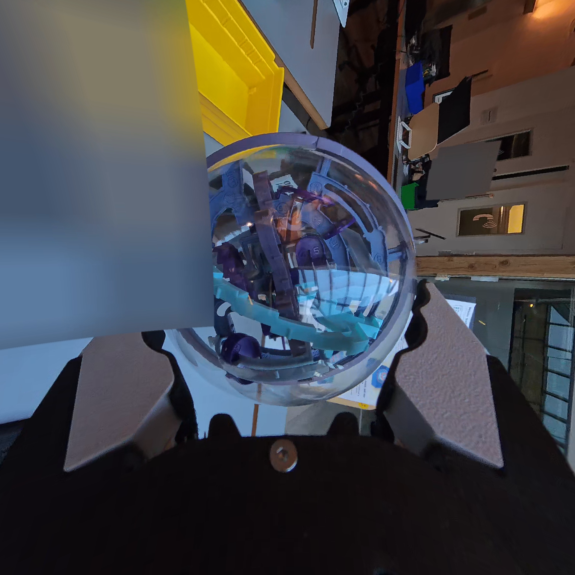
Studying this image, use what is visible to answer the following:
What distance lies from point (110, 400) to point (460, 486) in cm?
8.4

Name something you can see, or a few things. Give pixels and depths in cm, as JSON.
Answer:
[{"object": "maze ball", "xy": [311, 273], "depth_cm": 11.1}, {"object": "yellow bin", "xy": [236, 68], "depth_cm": 56.0}, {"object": "table", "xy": [308, 56], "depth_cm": 72.6}]

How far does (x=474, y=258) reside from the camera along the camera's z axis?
2.34 meters

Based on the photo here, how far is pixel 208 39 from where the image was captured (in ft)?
1.64

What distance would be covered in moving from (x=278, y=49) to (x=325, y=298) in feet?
2.61

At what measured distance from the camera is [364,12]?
2553mm

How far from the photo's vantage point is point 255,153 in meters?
0.12

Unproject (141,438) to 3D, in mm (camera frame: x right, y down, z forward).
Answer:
(-35, 36, 58)

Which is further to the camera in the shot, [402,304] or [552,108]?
[552,108]

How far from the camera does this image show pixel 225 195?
0.12m

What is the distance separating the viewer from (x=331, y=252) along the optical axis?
0.11 metres

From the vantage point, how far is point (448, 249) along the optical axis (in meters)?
4.11

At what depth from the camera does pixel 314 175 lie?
11.7cm

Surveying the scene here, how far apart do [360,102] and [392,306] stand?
2710mm

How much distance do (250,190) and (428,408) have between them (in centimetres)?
10.8

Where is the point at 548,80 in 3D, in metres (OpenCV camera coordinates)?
(3.774, -2.991, 3.485)

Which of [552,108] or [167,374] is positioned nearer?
[167,374]

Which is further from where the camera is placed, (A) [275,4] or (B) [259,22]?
(A) [275,4]
